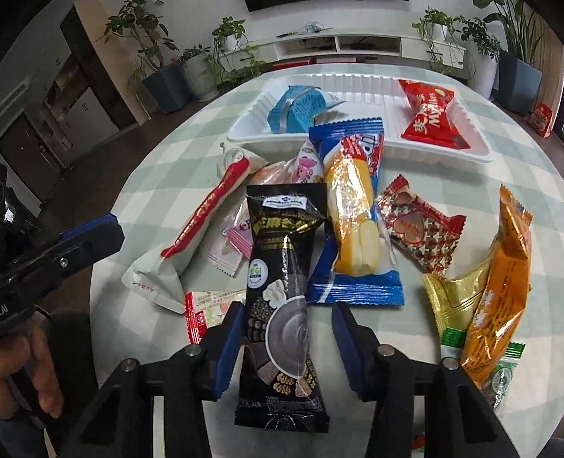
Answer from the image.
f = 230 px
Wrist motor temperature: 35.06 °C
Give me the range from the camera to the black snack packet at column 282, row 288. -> approximately 10.2 centimetres
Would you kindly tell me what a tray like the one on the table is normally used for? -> It is normally used for holding, serving or carrying items together.
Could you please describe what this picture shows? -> A black gripper is poised around a packet on a round table with a checked cloth, among many colourful snack packets and a tray, with potted plants in the background.
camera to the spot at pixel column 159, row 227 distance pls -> approximately 21.2 centimetres
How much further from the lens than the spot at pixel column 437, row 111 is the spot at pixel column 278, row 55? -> approximately 132.6 centimetres
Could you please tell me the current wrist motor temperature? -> It is 35.06 °C.
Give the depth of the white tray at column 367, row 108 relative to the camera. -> approximately 24.9 centimetres
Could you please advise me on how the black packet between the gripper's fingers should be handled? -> Grip it gently so that the contents aren't crushed and the wrapper doesn't tear.
